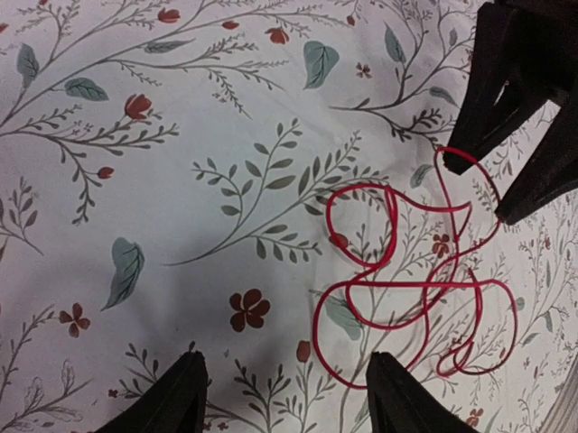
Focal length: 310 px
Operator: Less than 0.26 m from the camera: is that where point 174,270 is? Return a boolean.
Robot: True
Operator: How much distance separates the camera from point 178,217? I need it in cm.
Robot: The depth is 11.1 cm.
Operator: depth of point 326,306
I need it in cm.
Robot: Somewhere near 12.4 cm.
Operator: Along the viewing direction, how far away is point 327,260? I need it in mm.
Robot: About 127 mm.
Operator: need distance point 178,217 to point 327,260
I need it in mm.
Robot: Just about 62 mm.
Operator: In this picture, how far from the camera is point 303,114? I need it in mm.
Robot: Estimated at 134 mm.
